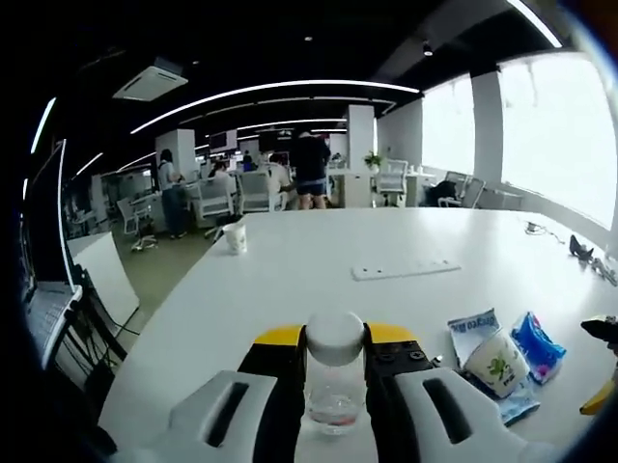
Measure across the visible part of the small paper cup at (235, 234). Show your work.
Physical size ~ 9.1 cm
Endpoints: (232, 223), (242, 253)
Apparent size = sqrt((242 - 232)**2 + (253 - 223)**2) = 32 px
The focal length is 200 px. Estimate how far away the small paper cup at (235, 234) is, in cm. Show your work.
Distance from the camera = focal length * physical size / apparent size = 200 * 9.1 / 32 = 56.9 cm
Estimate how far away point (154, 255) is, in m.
2.264
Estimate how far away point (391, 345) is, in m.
0.077
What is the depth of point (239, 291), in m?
0.403
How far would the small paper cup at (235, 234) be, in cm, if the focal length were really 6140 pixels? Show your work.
Distance from the camera = focal length * physical size / apparent size = 6140 * 9.1 / 32 = 1746.1 cm
